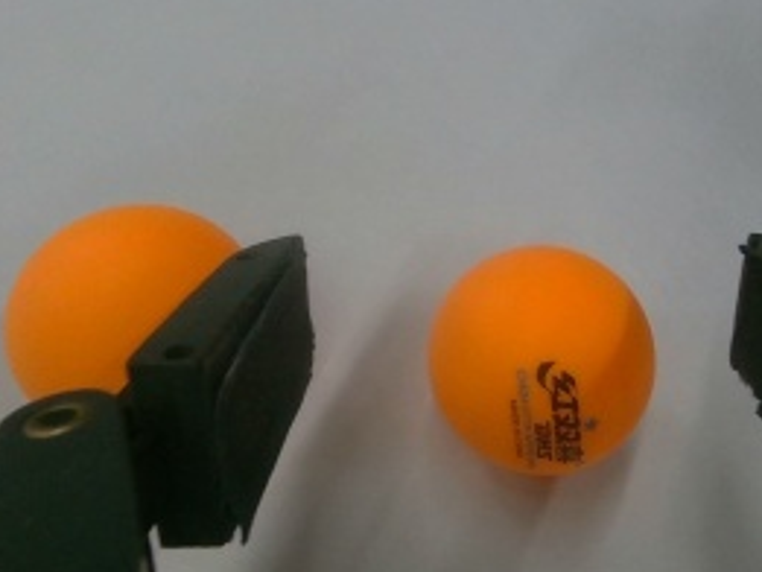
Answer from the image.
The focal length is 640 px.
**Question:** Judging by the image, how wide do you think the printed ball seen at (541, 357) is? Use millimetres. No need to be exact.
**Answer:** about 37 millimeters

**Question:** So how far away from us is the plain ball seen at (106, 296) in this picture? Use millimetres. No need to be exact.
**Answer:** about 94 millimeters

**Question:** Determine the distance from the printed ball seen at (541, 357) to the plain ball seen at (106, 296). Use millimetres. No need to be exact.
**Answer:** about 66 millimeters

